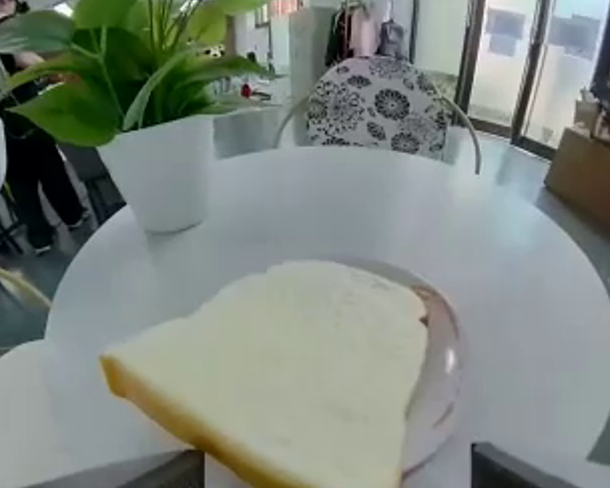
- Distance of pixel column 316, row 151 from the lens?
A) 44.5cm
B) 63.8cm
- A) 44.5cm
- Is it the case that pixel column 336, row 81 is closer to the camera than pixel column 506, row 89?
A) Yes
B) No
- A) Yes
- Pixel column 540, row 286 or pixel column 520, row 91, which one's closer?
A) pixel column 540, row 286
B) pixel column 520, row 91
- A) pixel column 540, row 286
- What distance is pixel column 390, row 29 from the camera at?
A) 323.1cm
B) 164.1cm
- A) 323.1cm
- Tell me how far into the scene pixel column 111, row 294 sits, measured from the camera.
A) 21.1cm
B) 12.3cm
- A) 21.1cm
